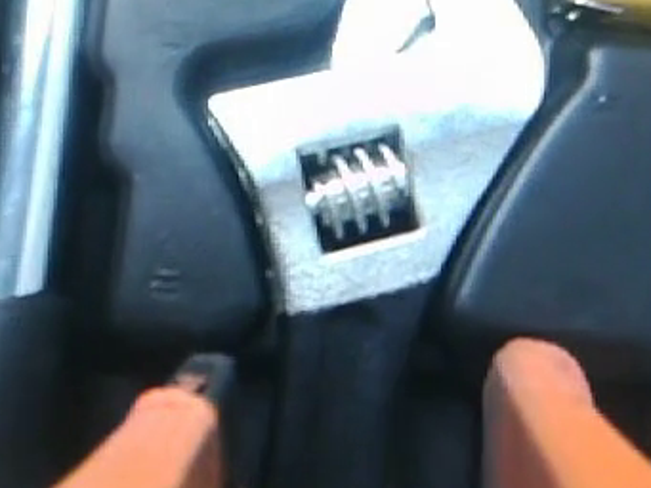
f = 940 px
At which pixel can you see the adjustable wrench, and how far away, in cm?
(384, 161), 14 cm
How far away from the viewer does point (627, 229) sit in cm? Round it.
about 14 cm
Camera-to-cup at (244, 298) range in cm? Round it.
can't see any cup
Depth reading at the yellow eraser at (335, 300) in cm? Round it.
can't see any yellow eraser
